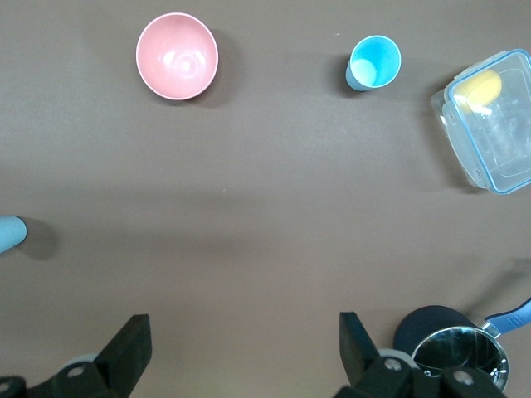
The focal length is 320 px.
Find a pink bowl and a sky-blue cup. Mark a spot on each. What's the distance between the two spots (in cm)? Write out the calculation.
Pink bowl: pixel (176, 47), depth ≈ 56.0 cm
Sky-blue cup: pixel (375, 61), depth ≈ 55.2 cm
Offset in the image plane ≈ 34.8 cm
Depth offset = 56.0 - 55.2 = 0.8 cm
Total distance = sqrt(offset in the image plane^2 + depth offset^2) = sqrt(34.8^2 + 0.8^2) = 34.8 cm
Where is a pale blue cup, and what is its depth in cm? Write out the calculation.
Location: (13, 231)
Edges: (13, 216), (13, 245)
Apparent size = 245 - 216 = 29 px
Actual size ≈ 5.6 cm
Depth = focal length * actual size / apparent size = 320 * 5.6 / 29 = 61.8 cm
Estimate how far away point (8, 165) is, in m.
0.61
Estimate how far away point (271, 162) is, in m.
0.60
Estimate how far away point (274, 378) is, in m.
0.66
